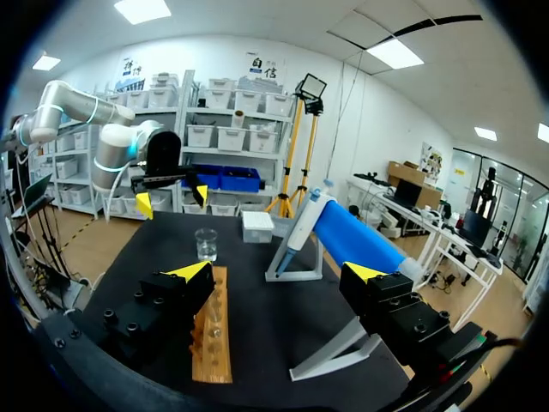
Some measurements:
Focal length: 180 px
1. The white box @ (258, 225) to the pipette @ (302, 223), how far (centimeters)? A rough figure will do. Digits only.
32
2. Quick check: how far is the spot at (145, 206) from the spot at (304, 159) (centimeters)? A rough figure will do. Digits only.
241
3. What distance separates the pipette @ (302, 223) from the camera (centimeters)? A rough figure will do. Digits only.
33
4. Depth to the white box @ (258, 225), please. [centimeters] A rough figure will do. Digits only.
62
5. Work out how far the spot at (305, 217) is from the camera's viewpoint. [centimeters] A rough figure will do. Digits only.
32
